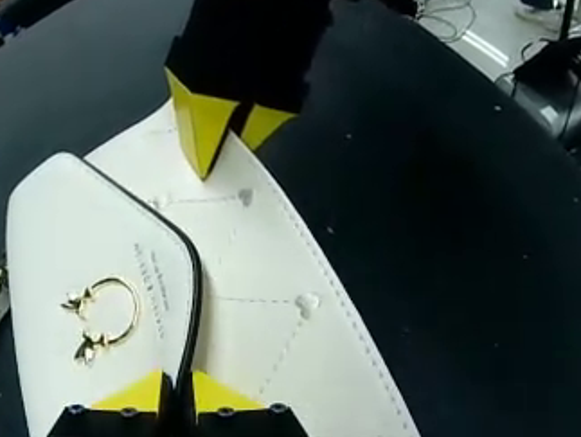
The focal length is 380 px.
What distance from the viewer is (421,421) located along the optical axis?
130 mm

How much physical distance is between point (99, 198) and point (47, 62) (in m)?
0.331

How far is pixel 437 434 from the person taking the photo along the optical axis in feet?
0.415

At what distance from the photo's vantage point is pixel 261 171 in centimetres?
13.8

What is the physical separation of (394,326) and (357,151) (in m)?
0.096

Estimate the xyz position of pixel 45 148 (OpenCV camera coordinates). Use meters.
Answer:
(-0.190, -0.060, 0.254)

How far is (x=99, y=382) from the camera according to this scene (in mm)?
110

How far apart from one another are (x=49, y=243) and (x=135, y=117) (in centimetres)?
14.0

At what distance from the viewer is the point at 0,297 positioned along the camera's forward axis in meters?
0.173

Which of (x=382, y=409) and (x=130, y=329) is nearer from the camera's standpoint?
(x=382, y=409)

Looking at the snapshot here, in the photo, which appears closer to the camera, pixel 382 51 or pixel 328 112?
pixel 328 112

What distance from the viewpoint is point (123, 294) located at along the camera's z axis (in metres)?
0.125

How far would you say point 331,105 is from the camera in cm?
22.9

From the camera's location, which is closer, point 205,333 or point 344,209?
point 205,333

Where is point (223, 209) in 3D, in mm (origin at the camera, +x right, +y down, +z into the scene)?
(-25, -3, 140)

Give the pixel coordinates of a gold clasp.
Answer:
(101,315)

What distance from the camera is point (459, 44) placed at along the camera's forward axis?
1504mm

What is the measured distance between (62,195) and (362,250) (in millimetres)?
142
